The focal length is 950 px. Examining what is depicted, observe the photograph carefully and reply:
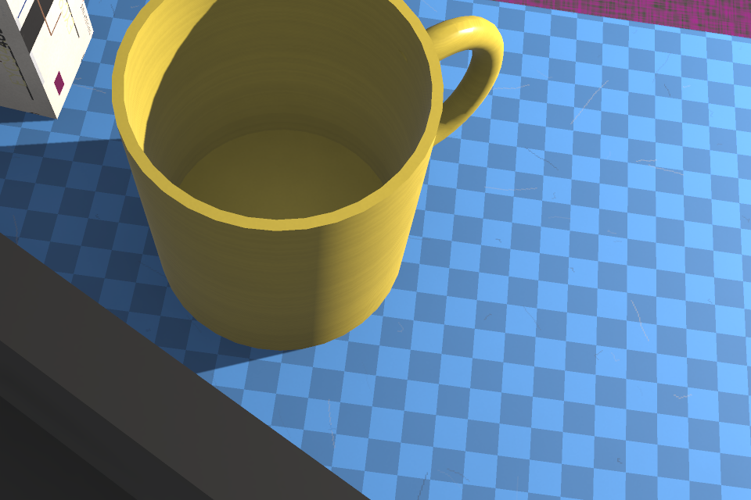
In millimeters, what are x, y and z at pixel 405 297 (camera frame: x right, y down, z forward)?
(10, 16, 329)

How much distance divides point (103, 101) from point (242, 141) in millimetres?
54

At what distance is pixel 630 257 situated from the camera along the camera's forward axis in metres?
0.342

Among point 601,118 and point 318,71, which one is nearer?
point 318,71

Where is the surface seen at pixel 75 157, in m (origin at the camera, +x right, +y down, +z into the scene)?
(-0.107, -0.033, 0.340)

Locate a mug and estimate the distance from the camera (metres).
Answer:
(288,151), 0.343 metres

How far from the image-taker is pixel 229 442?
13.5cm

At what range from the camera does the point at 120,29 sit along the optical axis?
363mm

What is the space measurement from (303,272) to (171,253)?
44mm

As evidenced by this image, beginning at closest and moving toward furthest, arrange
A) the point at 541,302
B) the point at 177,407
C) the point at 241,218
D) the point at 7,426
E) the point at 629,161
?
1. the point at 177,407
2. the point at 241,218
3. the point at 7,426
4. the point at 541,302
5. the point at 629,161

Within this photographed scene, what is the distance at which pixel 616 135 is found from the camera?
362 millimetres

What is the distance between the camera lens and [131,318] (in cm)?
31.8

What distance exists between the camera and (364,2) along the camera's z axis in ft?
0.885

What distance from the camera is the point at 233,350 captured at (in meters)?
0.316

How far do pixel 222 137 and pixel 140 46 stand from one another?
3.33 inches

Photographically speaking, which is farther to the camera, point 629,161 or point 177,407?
point 629,161

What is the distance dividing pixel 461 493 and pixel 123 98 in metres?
0.160

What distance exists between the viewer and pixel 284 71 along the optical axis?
12.32 inches
